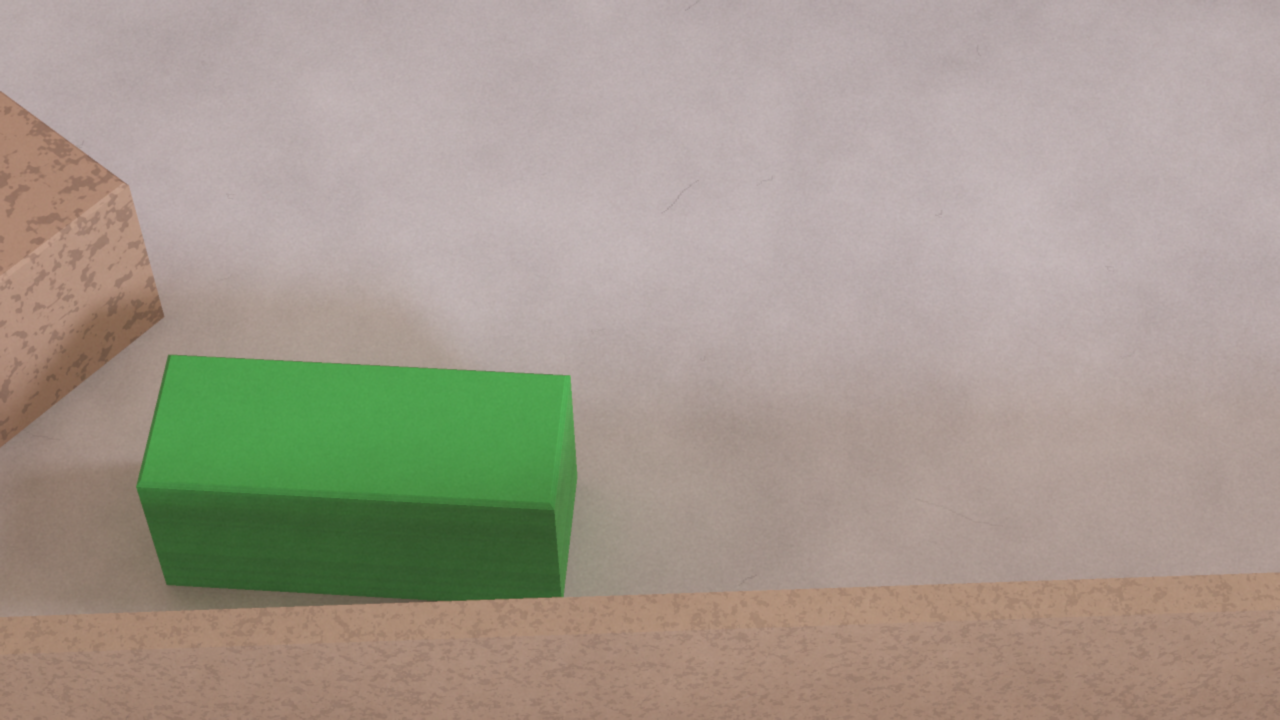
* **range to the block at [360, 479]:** 504 mm
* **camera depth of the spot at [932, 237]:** 589 mm
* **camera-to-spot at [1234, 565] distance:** 533 mm
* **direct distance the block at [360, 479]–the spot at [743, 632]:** 100 mm
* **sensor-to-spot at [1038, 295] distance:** 578 mm
